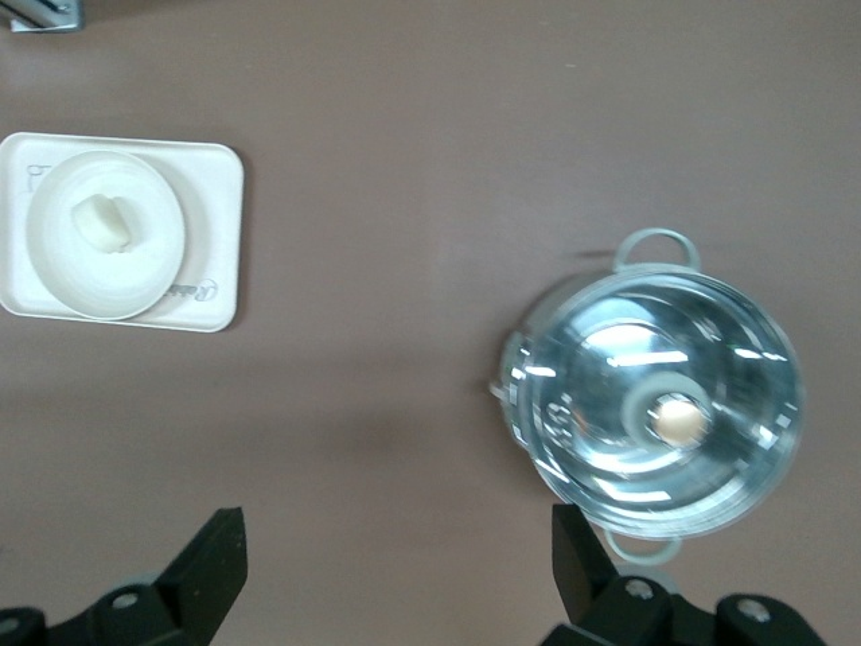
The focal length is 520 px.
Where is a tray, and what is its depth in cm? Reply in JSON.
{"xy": [222, 176], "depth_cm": 60.7}
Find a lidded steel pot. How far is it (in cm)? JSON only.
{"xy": [653, 419], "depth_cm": 41.1}
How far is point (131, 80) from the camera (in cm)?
61.4
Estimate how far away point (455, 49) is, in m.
0.578
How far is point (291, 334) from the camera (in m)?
0.618
